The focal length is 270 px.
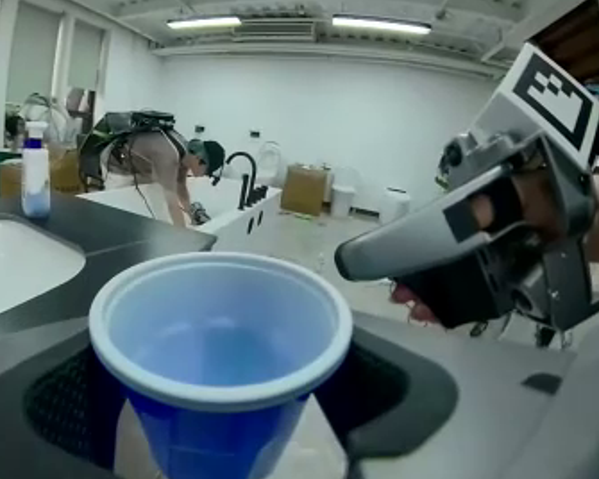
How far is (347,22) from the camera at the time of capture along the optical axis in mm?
2705

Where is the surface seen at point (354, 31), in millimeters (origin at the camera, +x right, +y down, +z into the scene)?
(1098, -3202, 3670)

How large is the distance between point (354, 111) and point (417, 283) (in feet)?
14.915

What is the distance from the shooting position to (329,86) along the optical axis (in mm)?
4059

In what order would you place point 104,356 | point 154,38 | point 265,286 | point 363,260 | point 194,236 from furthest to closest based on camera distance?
point 154,38, point 194,236, point 363,260, point 265,286, point 104,356

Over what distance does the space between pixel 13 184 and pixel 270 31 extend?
3939mm

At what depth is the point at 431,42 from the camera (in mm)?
3559

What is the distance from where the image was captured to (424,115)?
4.082 m

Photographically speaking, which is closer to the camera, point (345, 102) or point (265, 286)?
point (265, 286)

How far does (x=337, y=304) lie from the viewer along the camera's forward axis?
0.329ft

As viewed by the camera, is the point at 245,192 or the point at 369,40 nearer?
the point at 245,192

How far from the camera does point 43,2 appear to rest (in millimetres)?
1551

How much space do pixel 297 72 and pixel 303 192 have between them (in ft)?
6.687

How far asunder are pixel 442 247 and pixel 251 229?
4.783 feet

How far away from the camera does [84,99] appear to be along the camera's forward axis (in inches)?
118.50

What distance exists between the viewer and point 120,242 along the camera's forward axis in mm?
355

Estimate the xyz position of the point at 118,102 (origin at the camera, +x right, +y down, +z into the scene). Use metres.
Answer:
(-2.963, -2.286, 3.462)

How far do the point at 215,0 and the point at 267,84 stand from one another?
1.728 metres

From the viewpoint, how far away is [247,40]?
356.5cm

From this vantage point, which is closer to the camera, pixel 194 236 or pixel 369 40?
pixel 194 236

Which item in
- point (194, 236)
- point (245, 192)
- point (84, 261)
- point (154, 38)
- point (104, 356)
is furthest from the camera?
point (154, 38)

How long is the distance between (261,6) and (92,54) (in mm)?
2838

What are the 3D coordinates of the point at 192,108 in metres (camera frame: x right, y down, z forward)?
(-1.881, -2.413, 4.289)
